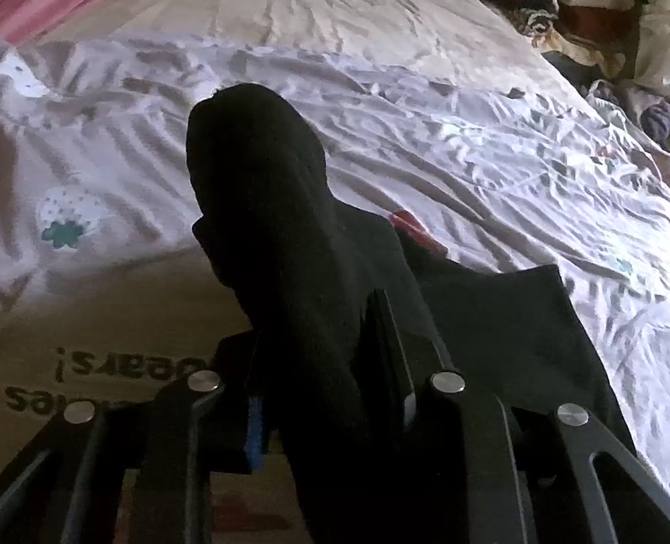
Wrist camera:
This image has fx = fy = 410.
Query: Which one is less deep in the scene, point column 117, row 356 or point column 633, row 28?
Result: point column 117, row 356
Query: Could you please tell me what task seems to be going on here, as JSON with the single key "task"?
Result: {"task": "handling or folding a piece of fabric"}
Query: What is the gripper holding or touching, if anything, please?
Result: A black cloth item
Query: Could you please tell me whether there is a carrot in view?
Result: No, there is no carrot in view.
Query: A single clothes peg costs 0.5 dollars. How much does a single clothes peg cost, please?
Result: A single clothes peg costs 0.5 dollars.
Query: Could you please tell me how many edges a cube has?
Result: A cube has 12 edges.
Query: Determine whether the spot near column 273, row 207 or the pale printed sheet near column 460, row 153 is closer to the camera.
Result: spot near column 273, row 207
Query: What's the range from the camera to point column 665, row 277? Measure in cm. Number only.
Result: 41.9
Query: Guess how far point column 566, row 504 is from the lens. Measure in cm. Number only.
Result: 5.2
